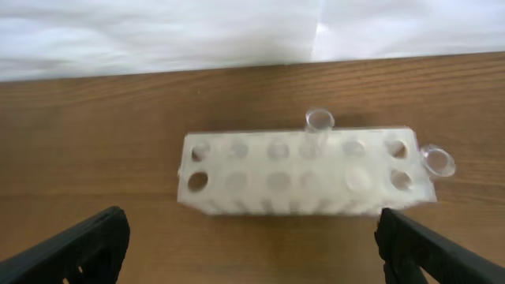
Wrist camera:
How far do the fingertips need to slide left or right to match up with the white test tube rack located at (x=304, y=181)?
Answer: Should be 33 mm right.
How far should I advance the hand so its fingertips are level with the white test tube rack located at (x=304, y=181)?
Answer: Something like 80 mm.
